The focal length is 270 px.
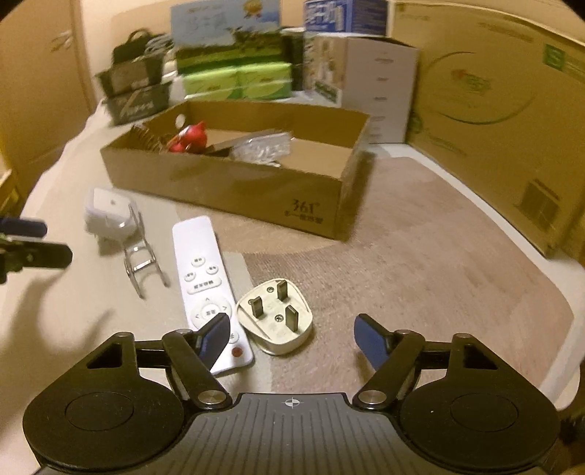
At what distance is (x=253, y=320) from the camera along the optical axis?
0.179 m

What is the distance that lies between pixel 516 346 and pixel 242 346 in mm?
228

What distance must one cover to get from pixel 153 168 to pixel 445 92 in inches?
16.34

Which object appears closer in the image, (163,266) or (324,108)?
(163,266)

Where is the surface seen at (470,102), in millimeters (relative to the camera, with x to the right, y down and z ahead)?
(246, -208, 277)

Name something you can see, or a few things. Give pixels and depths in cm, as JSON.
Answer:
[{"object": "white remote", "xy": [208, 289], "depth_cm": 20.0}, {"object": "cardboard box", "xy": [234, 186], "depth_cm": 25.5}]

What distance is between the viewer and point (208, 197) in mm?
277

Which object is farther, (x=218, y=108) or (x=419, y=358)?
(x=218, y=108)

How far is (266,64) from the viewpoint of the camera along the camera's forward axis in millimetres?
549

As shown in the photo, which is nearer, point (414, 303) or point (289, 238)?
point (414, 303)

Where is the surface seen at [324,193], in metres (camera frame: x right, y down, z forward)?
(0.027, -0.050, 0.226)

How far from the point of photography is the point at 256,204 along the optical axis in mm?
261

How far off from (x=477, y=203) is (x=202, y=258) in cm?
34.9

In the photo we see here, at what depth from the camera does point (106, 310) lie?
0.197 meters

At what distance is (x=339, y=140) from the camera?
0.392 m

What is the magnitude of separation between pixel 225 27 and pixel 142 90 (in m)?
0.255

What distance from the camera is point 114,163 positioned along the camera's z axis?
0.975 feet

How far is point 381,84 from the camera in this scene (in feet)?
1.138
